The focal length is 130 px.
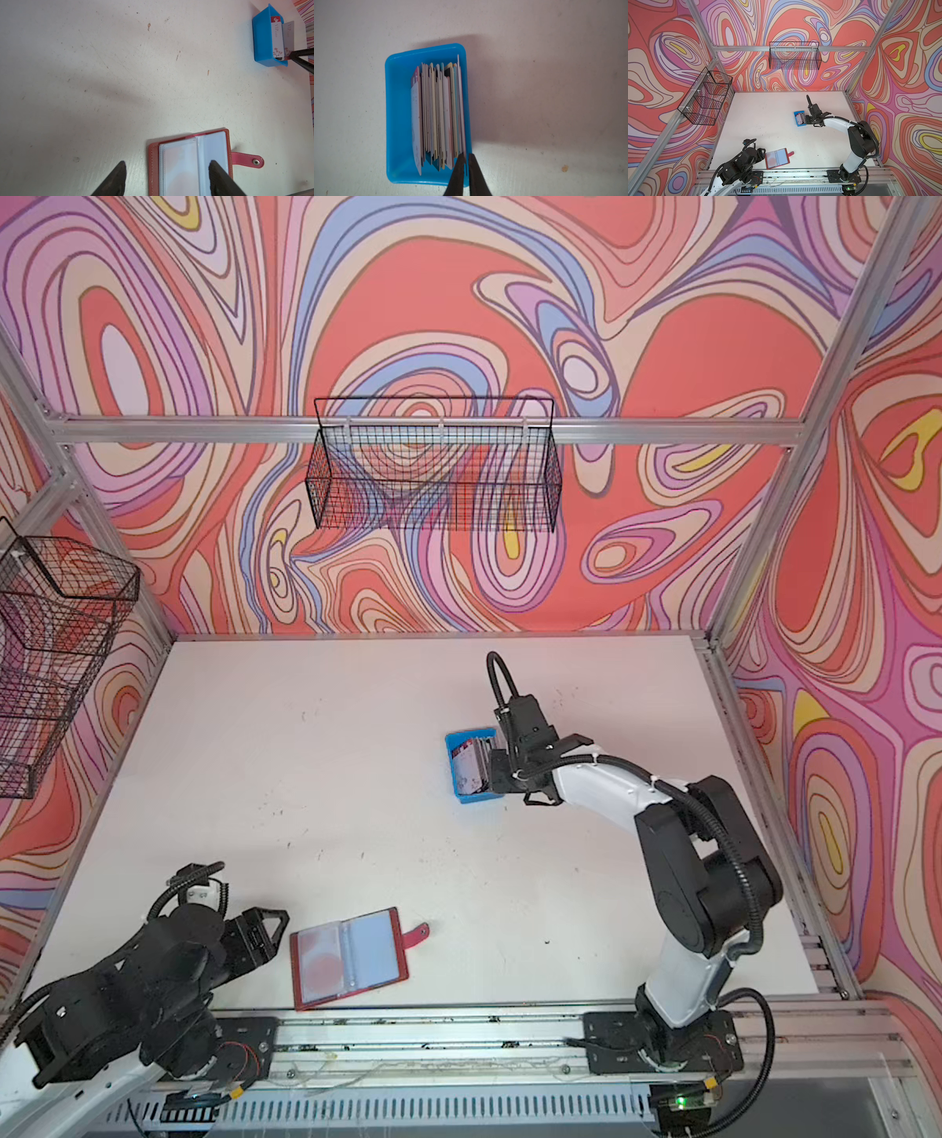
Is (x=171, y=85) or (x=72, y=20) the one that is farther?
(x=171, y=85)

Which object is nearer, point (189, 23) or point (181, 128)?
point (181, 128)

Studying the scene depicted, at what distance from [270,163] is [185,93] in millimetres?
307

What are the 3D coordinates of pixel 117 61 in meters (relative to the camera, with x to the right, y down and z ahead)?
(-0.045, -0.039, 0.152)

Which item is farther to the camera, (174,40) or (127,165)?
(174,40)

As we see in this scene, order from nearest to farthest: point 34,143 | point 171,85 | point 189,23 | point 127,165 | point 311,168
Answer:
point 34,143, point 127,165, point 171,85, point 189,23, point 311,168

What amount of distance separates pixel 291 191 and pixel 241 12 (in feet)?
1.570

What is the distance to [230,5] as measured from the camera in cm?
27.0

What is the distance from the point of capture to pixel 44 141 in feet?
0.397

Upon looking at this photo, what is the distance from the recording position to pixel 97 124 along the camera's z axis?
139 millimetres

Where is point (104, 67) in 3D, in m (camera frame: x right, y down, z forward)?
(-0.056, -0.032, 0.146)

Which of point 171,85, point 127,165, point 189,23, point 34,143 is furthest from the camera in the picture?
point 189,23

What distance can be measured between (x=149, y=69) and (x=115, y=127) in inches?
3.05

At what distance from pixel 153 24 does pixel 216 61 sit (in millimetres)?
130

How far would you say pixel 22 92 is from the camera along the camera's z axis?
0.117 meters

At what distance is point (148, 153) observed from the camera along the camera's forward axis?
161 millimetres

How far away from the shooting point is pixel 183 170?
0.549ft

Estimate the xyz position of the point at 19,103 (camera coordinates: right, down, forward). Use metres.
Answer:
(-0.111, 0.004, 0.116)

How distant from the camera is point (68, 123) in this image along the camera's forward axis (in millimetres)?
129

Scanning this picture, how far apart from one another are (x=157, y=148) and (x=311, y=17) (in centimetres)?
96.5

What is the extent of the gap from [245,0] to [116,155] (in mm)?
430

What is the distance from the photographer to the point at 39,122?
12.0 cm

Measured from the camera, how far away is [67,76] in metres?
0.131
